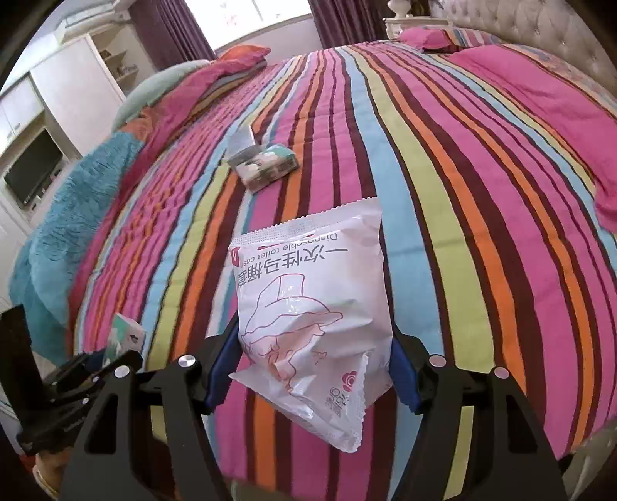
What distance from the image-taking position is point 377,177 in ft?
0.741

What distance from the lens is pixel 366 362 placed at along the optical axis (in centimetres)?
8.1

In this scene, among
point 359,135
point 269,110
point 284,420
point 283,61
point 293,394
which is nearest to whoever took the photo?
point 293,394

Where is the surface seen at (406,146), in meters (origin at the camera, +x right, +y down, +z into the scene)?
(0.110, -0.127, 0.242)

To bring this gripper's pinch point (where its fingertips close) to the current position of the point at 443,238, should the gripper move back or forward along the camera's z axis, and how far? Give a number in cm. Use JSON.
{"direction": "forward", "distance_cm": 3.9}

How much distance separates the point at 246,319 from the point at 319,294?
0.105ft

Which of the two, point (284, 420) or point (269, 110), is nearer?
point (284, 420)

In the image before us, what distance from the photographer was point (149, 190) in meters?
0.425

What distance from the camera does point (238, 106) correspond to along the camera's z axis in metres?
0.558

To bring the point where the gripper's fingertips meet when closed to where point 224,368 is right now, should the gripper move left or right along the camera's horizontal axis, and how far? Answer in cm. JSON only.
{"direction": "left", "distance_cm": 3.4}

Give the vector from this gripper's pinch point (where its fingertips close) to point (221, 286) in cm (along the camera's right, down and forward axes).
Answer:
(-8.7, -0.5, 8.1)

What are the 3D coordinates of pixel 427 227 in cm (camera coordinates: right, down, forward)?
(9.5, -2.2, 17.8)

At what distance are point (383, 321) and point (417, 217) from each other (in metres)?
0.129

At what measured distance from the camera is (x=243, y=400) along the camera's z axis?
14.4 cm

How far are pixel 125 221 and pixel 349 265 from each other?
1.740ft

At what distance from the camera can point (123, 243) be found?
1.126 ft

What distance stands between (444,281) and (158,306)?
28.1cm

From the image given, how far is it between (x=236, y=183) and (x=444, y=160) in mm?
262

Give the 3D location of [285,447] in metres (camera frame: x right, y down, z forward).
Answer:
(-0.018, 0.131, 0.120)

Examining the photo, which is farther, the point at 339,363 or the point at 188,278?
the point at 188,278

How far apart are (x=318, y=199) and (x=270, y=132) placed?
0.711 ft

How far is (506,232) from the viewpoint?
5.90 inches

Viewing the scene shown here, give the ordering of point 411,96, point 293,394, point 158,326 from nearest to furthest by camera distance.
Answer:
point 293,394, point 158,326, point 411,96

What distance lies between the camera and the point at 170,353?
184 mm

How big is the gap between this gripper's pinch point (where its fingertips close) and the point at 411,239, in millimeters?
103

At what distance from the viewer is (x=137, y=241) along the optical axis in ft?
1.052

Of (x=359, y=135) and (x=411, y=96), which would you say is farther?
(x=411, y=96)
